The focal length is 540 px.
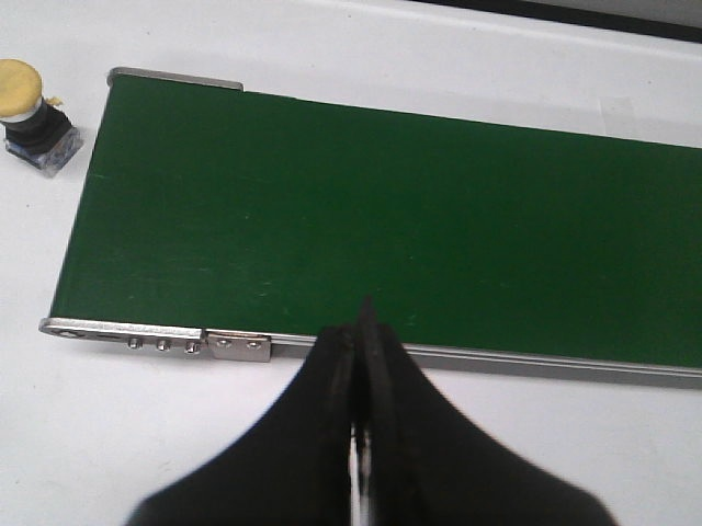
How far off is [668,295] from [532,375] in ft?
0.321

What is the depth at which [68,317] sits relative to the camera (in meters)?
0.271

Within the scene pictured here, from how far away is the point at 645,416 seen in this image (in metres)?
0.364

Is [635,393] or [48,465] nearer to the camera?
[48,465]

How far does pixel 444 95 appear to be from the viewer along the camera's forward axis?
1.443ft

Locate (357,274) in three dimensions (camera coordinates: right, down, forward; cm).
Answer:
(0.3, 2.0, 30.2)

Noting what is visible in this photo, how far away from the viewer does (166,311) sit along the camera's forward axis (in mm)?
279

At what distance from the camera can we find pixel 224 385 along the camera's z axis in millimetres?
335

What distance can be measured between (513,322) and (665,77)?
32.0 cm

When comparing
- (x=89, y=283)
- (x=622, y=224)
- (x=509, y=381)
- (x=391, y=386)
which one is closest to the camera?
(x=391, y=386)

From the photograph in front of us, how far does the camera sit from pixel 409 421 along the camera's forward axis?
0.071m

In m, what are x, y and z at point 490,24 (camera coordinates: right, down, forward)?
(0.122, -0.188, 0.475)

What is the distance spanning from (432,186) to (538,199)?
0.067 metres

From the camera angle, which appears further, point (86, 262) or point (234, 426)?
point (234, 426)

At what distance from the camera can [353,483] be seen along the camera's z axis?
12.1cm

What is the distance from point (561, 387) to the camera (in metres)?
0.364

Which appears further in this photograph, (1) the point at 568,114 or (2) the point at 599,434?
(1) the point at 568,114

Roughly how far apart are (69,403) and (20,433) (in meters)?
0.029

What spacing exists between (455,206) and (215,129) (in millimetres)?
152

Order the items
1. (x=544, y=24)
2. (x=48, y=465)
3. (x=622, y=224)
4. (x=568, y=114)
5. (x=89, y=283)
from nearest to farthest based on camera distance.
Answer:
(x=89, y=283), (x=48, y=465), (x=622, y=224), (x=568, y=114), (x=544, y=24)

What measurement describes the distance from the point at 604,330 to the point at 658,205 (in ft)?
0.319

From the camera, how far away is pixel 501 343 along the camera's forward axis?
0.976 ft

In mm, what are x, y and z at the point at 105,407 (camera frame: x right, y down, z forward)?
(-145, 99, 320)
